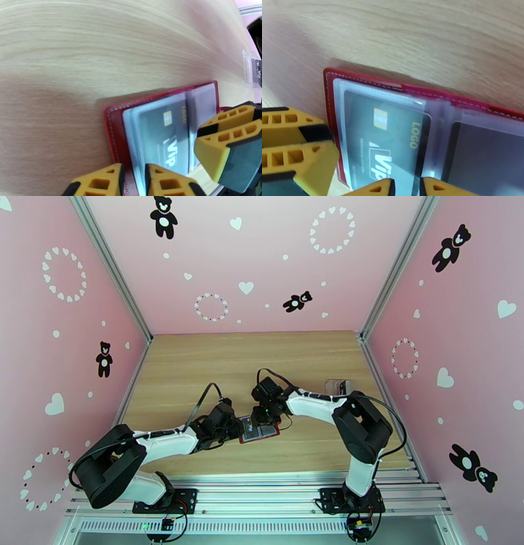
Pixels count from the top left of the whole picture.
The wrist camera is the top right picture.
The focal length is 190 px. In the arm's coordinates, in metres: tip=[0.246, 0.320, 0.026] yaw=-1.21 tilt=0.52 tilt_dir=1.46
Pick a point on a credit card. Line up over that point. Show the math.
Credit card: pixel (385, 142)
Spot straight below the gripper: (418, 173)
Offset right in the picture ≈ -0.020 m
Offset up in the picture ≈ 0.016 m
Picture right, in the arm's axes = (cos(yaw), sin(yaw)) = (cos(-1.21), sin(-1.21)) = (0.353, -0.936)
Picture up, in the arm's axes = (-sin(yaw), cos(yaw)) = (0.936, 0.353)
Move = offset right × picture right + offset up × picture up = -0.020 × (0.353, -0.936) + 0.016 × (0.936, 0.353) = (0.008, 0.024) m
Target = tip + move = (0.246, 0.320) + (0.008, 0.024) = (0.254, 0.344) m
Distance to move = √(0.008² + 0.024²) = 0.025 m
Lined up before the move (within 0.02 m)? 0.025 ≥ 0.02, so no
